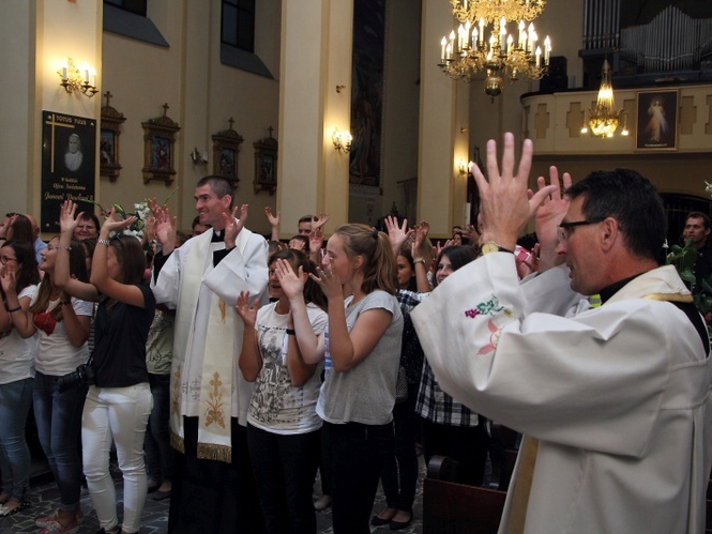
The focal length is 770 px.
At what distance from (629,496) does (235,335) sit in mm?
2810

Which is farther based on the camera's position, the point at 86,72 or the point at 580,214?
the point at 86,72

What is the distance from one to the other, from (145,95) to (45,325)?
9605mm

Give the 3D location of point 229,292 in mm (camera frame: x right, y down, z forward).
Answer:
(-672, 137, 4095)

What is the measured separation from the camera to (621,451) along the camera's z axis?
1.78 meters

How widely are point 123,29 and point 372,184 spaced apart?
26.2 ft

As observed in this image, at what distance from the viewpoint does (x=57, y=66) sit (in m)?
8.74

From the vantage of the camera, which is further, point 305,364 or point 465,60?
point 465,60

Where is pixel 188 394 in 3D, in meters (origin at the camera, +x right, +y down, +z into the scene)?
(-0.94, 0.72, 4.33)

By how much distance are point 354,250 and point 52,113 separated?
640 centimetres

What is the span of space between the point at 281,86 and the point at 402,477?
8060mm

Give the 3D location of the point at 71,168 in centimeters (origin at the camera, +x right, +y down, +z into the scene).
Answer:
(-335, -116, 902)

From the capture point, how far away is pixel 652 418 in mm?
1769

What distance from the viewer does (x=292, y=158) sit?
11853 mm

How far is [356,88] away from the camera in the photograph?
1838 centimetres

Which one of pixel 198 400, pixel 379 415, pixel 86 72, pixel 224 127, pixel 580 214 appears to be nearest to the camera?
pixel 580 214

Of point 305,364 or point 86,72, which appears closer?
point 305,364

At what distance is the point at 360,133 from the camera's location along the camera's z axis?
1854cm

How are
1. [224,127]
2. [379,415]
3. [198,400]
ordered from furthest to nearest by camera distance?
1. [224,127]
2. [198,400]
3. [379,415]

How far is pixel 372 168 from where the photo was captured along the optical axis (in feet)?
63.7

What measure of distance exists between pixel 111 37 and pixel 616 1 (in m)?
11.6

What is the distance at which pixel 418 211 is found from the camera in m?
16.3

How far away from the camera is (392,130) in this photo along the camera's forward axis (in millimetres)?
20424
